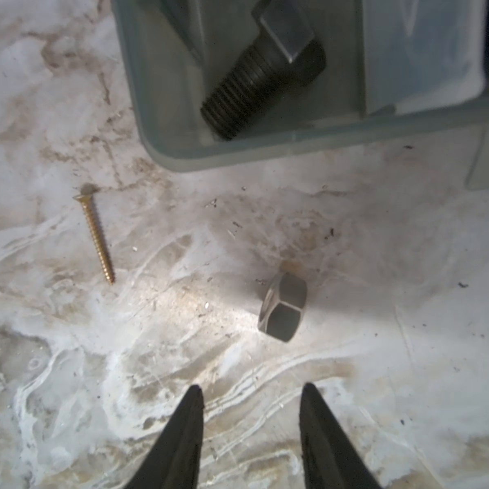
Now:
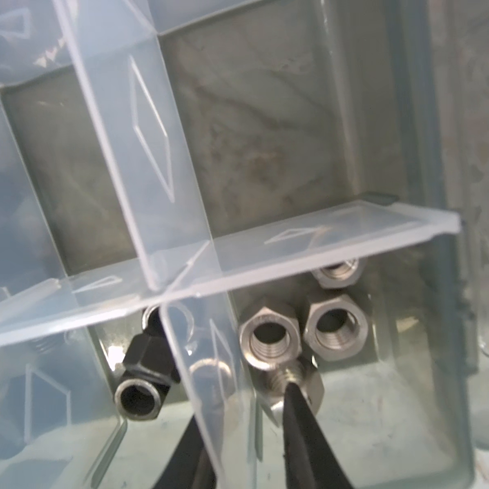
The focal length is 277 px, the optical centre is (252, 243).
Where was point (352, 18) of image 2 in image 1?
out of view
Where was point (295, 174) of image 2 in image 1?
out of view
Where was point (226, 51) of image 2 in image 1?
out of view
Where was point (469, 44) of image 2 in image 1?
out of view
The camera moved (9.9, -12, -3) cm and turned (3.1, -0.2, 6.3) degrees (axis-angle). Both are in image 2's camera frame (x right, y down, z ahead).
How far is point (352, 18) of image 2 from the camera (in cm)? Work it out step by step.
Same point in image 1: out of view, so can't triangulate
Depth by eye ≈ 9.4 cm
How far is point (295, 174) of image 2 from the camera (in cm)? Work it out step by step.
Same point in image 1: out of view, so can't triangulate
Depth by eye ≈ 10.7 cm
